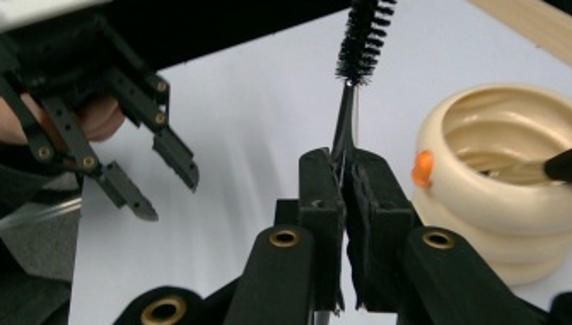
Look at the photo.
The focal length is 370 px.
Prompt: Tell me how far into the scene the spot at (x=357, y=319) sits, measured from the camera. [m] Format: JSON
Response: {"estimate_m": 0.248}

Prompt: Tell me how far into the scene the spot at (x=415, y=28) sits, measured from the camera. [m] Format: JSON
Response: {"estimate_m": 0.448}

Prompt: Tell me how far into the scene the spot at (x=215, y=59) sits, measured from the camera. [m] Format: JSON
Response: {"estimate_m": 0.491}

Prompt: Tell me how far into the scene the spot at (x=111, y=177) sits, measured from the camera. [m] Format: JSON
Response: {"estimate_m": 0.206}

